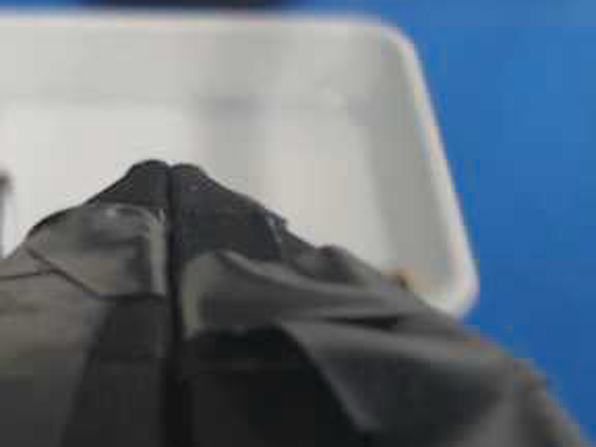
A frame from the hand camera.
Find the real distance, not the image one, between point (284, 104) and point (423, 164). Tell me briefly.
About 10.6 centimetres.
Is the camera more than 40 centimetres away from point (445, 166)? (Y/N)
Y
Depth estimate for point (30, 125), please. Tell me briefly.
Point (30, 125) sits about 66.6 centimetres away.
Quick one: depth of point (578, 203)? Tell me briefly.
Close to 65.8 centimetres.
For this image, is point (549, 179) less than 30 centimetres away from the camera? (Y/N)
N
